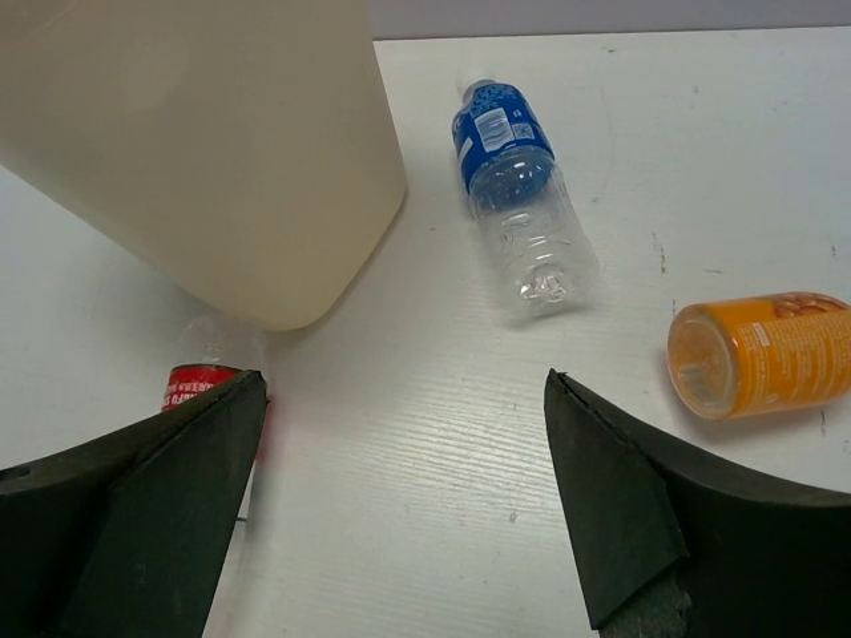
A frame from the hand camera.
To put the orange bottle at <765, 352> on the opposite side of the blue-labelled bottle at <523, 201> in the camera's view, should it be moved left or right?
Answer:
Left.
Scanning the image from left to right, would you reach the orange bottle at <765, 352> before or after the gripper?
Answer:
After.
